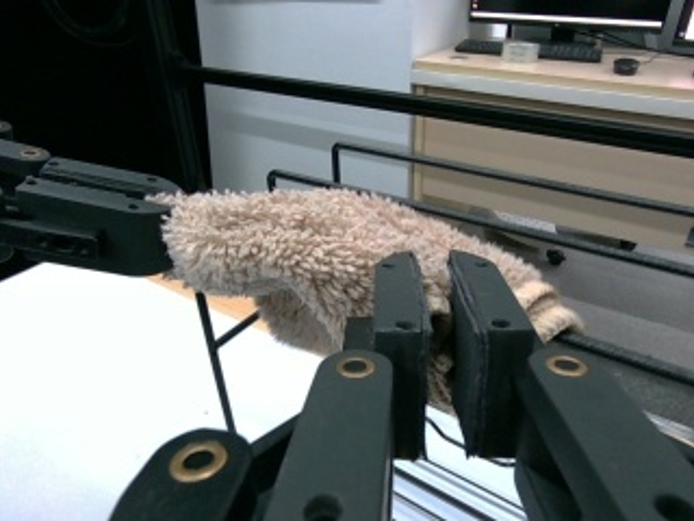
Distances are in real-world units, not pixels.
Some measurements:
Calculate the distance from point (276, 22) to point (653, 161).
Answer:
1200 mm
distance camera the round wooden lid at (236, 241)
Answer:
I can't find the round wooden lid in this picture.
Give the pixel coordinates of the cloth.
Answer:
(289, 255)
